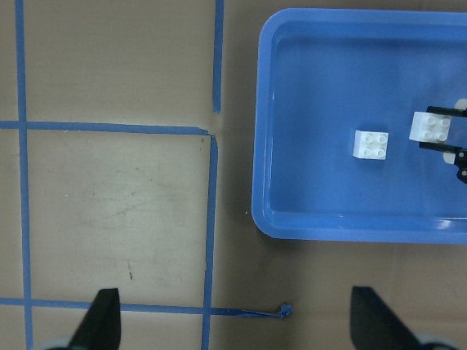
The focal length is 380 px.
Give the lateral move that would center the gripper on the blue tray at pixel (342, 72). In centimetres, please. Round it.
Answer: right 15 centimetres
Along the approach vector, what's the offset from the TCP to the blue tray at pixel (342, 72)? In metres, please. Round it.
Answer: approx. 0.31 metres
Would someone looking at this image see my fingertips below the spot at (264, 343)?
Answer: no
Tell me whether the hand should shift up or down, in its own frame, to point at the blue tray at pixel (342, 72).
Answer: up
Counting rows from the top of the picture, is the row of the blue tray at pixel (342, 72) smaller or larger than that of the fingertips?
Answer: smaller
